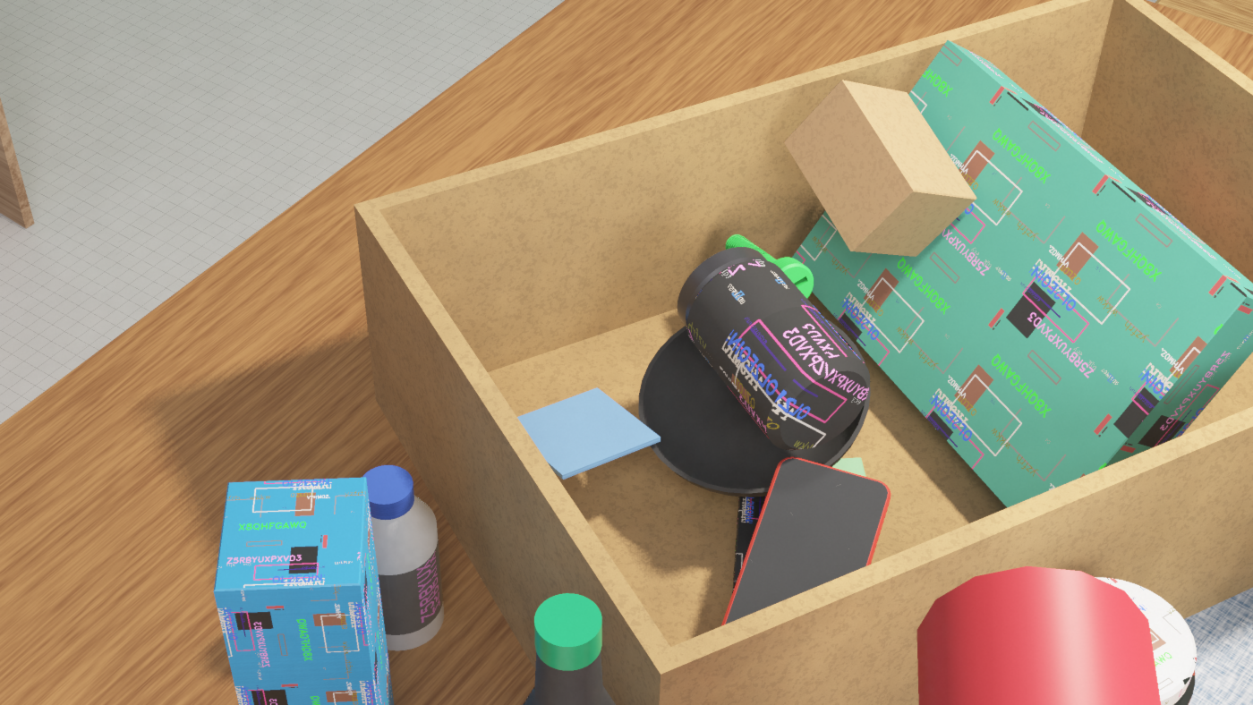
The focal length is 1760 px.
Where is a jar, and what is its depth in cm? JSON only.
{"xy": [772, 349], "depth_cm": 103.6}
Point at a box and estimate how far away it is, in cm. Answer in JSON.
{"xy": [879, 170], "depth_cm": 111.9}
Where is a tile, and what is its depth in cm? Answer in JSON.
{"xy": [585, 432], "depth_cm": 109.7}
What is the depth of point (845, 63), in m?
1.212
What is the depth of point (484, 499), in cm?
102.3
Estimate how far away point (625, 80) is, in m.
1.491
